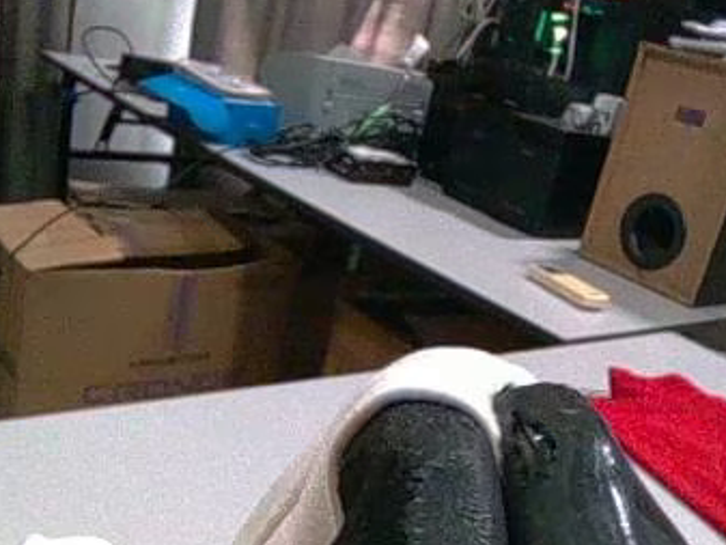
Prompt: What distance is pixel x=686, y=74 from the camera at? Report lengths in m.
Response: 1.169 m

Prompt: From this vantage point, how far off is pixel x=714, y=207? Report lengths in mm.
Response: 1146 mm

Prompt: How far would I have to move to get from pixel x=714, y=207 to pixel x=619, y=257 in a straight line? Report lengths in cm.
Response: 16.0 cm

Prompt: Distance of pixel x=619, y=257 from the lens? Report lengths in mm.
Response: 1258 mm

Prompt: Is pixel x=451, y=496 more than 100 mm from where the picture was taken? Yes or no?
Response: no

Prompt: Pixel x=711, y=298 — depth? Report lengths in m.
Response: 1.196 m

